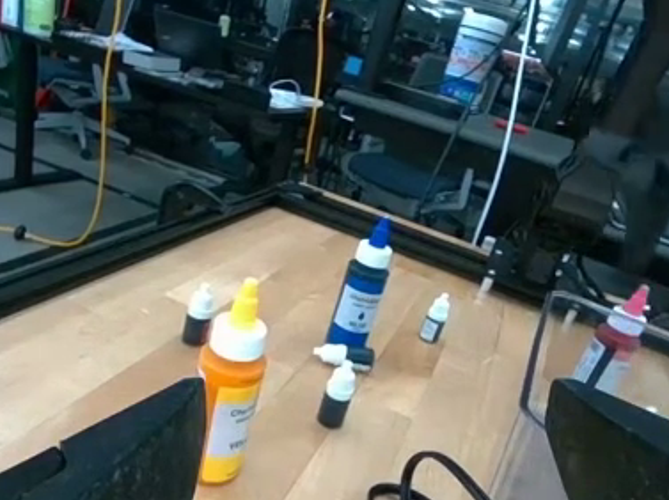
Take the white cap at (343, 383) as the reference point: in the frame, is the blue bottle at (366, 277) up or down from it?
up
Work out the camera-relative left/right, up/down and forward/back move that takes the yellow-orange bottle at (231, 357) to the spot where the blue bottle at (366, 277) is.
right by 84mm / up by 48mm / forward by 159mm
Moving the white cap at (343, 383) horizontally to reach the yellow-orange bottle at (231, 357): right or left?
left
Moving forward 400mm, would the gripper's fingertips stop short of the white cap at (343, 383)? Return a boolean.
false
